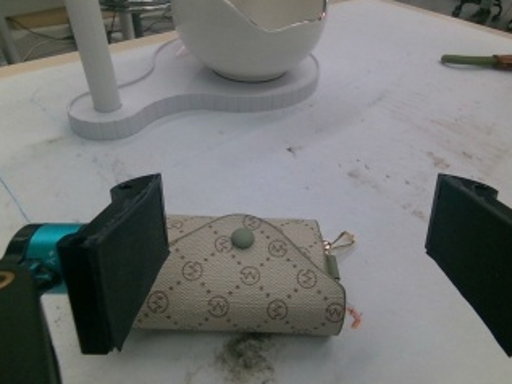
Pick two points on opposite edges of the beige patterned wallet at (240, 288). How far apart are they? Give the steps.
True size ≈ 5.2 cm
Opposite edges: (239, 332), (243, 215)
Size in pixels = √((243 − 239)² + (332 − 215)²) = 117 px
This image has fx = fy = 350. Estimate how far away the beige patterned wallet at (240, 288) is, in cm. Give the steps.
Depth = focal length × true size / size in pixels = 350 × 5.2 / 117 = 15.6 cm
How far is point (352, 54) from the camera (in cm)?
44.4
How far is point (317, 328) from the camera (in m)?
0.151
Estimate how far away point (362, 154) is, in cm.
27.7
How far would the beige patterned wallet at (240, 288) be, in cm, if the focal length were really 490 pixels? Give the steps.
Depth = focal length × true size / size in pixels = 490 × 5.2 / 117 = 21.8 cm
